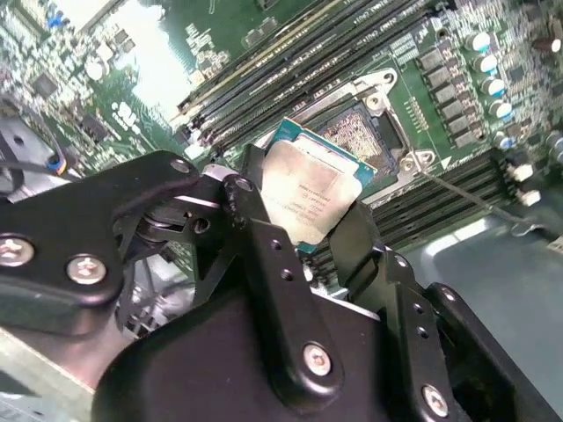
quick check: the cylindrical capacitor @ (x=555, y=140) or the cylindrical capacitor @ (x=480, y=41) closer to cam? the cylindrical capacitor @ (x=480, y=41)
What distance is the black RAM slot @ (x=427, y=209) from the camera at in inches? 9.1 inches
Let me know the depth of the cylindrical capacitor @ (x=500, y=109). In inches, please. 7.4 inches
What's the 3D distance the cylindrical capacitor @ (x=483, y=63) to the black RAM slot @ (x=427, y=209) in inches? 3.7 inches
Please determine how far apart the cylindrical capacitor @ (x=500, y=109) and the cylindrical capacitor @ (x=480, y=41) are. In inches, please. 1.6 inches
